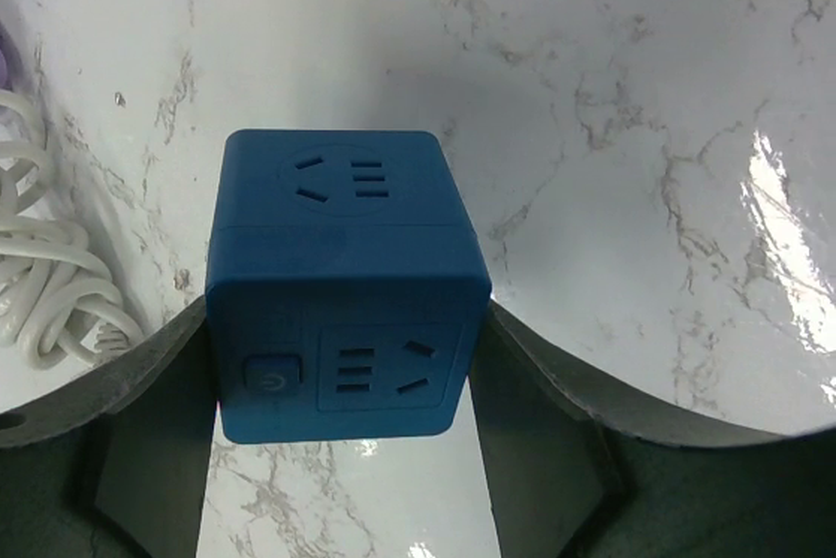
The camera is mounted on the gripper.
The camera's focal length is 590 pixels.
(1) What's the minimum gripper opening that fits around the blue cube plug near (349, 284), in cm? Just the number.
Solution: 5.7
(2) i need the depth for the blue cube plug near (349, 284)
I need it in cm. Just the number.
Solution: 11.6
